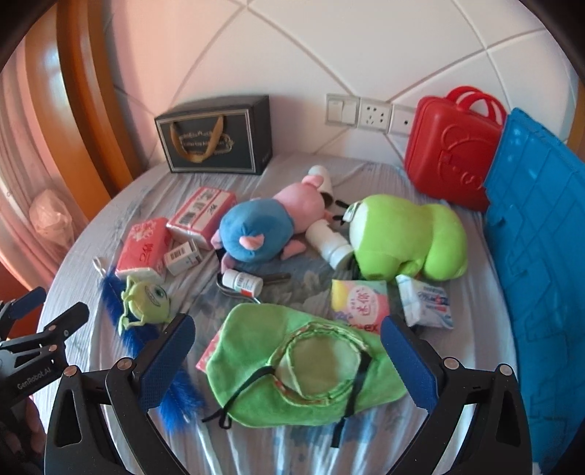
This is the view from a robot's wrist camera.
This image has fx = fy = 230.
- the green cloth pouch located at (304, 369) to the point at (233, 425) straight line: 12.2 cm
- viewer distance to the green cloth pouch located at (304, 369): 19.1 cm
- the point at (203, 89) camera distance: 45.5 cm
